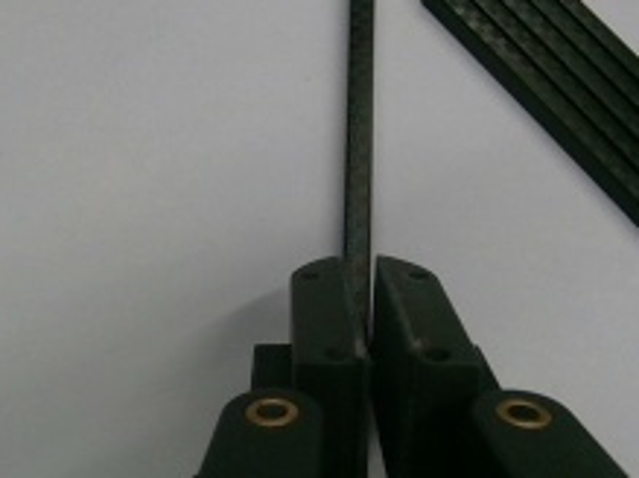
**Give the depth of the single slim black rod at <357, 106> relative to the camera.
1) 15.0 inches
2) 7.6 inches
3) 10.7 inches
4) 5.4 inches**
4

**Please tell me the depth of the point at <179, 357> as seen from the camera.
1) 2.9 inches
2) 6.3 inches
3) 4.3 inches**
3

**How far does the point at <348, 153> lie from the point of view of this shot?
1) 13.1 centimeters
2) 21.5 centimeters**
1

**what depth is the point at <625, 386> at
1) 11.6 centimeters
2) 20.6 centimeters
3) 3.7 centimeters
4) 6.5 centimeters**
1

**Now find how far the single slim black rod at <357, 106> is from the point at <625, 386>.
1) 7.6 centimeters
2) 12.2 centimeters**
1

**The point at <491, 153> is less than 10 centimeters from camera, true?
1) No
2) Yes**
1

